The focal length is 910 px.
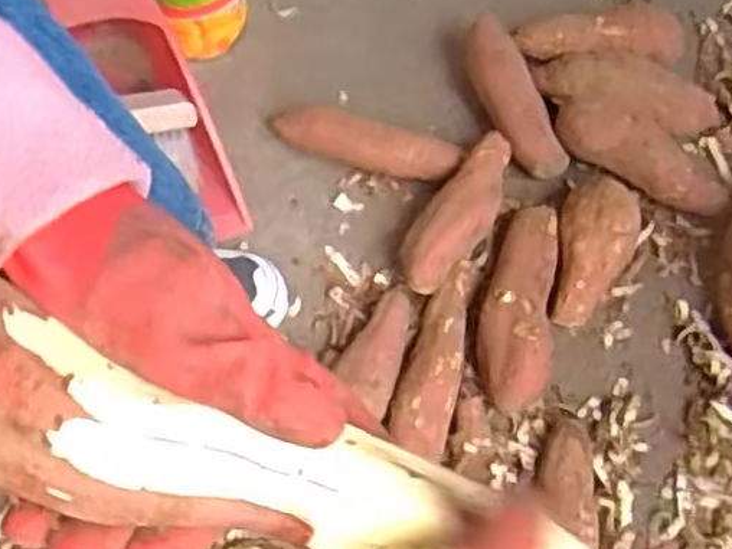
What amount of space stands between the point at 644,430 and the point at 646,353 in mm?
74

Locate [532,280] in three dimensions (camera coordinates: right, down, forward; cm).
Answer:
(14.3, 0.5, 78.7)

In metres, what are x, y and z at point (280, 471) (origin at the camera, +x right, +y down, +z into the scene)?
(-0.027, 0.063, 0.288)

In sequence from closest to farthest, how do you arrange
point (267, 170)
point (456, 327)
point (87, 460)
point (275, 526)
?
point (87, 460) → point (275, 526) → point (456, 327) → point (267, 170)

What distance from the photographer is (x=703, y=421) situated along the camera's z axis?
0.803 meters

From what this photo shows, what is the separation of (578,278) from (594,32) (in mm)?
260

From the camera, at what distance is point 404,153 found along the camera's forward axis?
85.3cm

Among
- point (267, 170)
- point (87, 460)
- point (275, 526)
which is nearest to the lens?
point (87, 460)

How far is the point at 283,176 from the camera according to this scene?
2.873ft

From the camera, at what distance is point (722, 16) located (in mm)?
985

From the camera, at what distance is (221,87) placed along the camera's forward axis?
3.000ft

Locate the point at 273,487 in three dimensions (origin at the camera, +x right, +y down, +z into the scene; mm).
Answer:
(-30, 68, 289)

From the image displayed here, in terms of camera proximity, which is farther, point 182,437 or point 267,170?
point 267,170

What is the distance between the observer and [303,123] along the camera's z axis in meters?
0.863

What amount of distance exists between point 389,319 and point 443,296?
0.169ft

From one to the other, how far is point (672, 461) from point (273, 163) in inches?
17.84

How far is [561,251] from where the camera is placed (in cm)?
82.4

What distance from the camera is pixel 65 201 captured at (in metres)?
0.276

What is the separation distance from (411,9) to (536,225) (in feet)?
0.980

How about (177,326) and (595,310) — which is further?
(595,310)

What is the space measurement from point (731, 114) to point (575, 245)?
261 mm

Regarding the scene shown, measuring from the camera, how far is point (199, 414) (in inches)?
11.25
